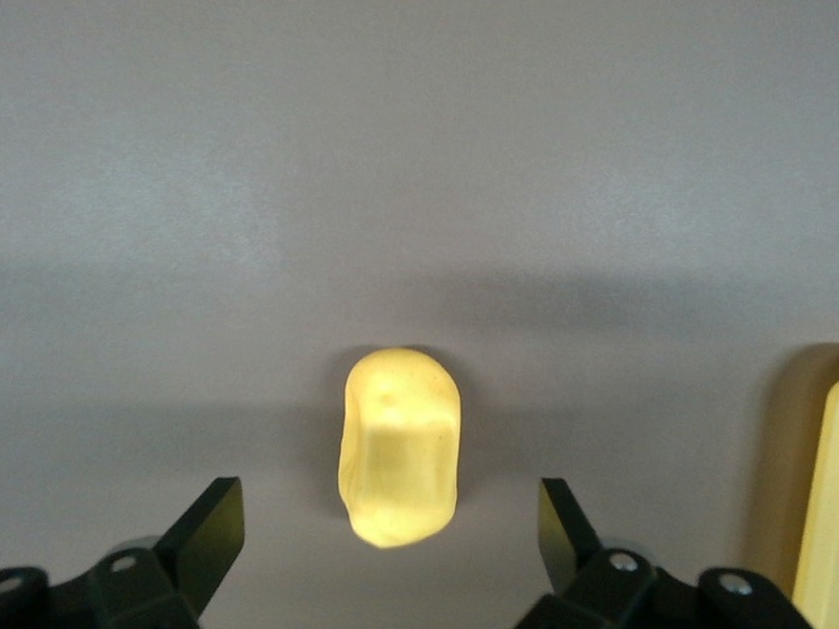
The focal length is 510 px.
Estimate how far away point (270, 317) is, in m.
0.249
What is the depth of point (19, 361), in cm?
23.9
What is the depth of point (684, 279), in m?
0.260
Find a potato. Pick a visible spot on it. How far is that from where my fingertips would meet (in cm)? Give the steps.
Where the fingertips would meet: pixel (391, 512), depth ~ 16.4 cm
Potato: pixel (400, 444), depth ~ 20.6 cm
Ahead = object depth - fingertip depth = 20.6 - 16.4 = 4.2 cm
Right of the fingertips ~ 0.1 cm
Down from the fingertips ~ -1.2 cm
Total distance = sqrt(ahead**2 + right**2 + down**2) = sqrt(4.2**2 + 0.1**2 + (-1.2)**2) = 4.4 cm
